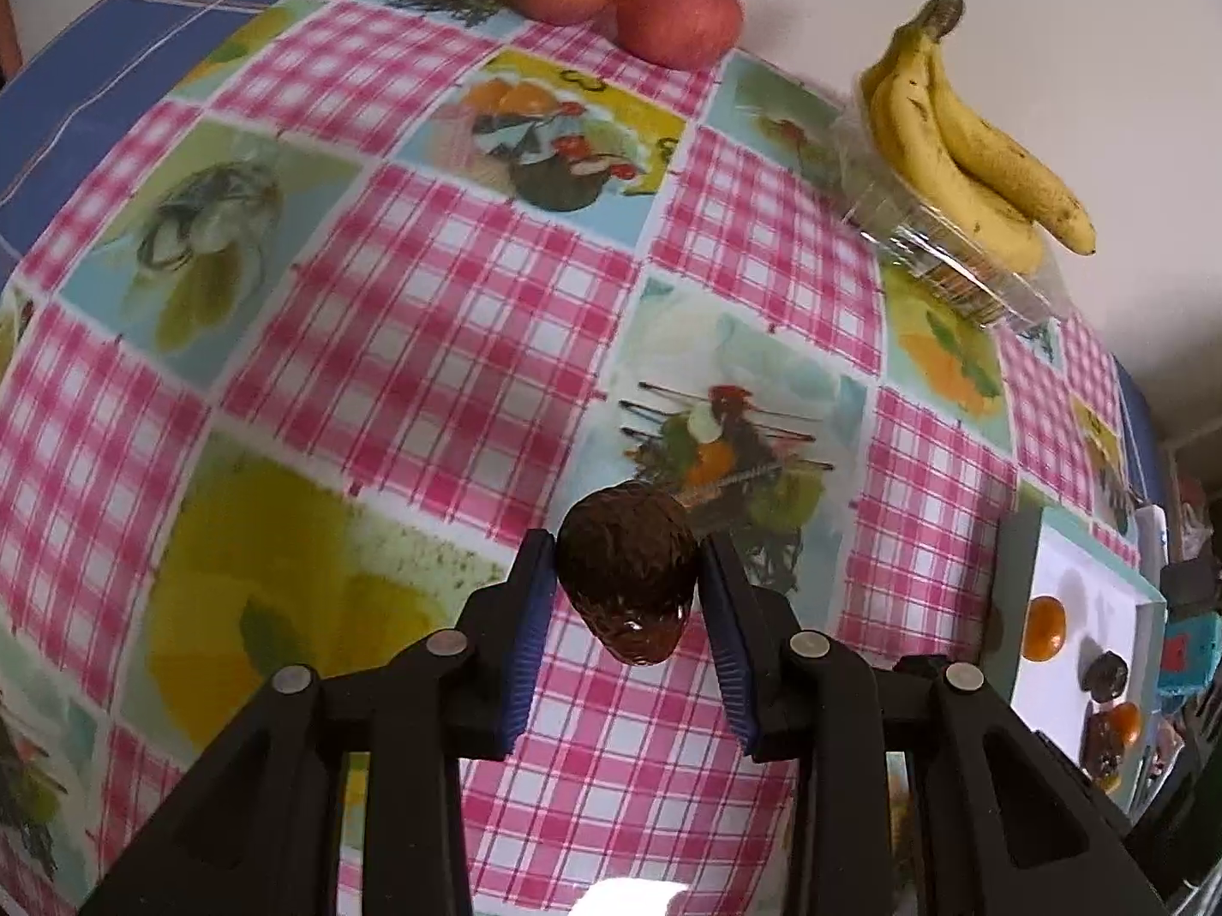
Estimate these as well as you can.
The width of the dark brown wrinkled fruit is 3 centimetres.
The estimated depth of the dark brown wrinkled fruit from the camera is 11 centimetres.
From the look of it, the checked tablecloth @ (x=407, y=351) is 17 centimetres from the camera.
